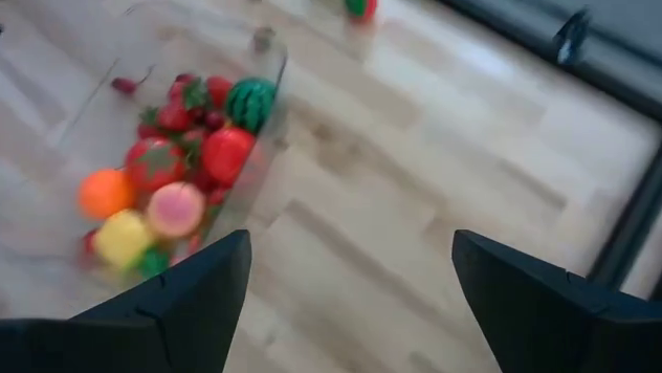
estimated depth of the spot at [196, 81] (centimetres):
39
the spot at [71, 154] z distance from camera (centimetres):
39
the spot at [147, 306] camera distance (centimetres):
6
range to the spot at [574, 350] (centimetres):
6
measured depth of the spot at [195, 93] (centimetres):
38
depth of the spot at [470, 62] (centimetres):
42
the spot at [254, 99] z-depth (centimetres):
34
